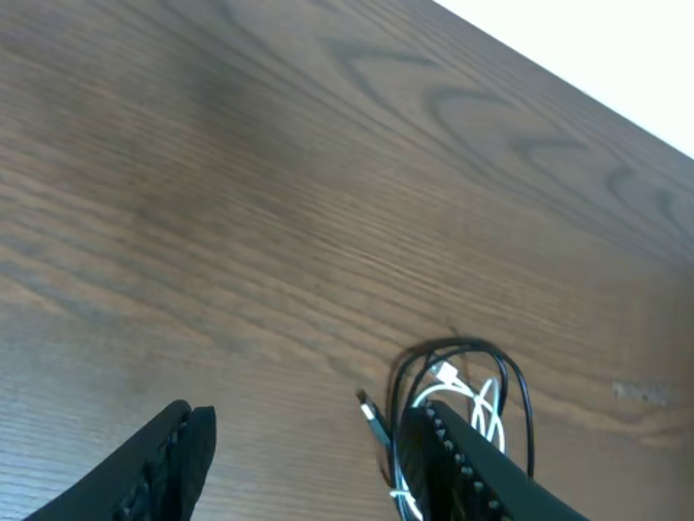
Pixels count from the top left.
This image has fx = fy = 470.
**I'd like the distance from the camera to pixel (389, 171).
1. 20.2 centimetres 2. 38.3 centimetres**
2.

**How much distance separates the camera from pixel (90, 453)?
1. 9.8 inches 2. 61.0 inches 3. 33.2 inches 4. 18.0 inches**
1.

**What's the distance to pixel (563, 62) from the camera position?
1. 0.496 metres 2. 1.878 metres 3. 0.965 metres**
1.

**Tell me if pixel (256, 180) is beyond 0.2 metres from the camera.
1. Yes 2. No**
1.

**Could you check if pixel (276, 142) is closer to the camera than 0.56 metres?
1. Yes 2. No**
1.

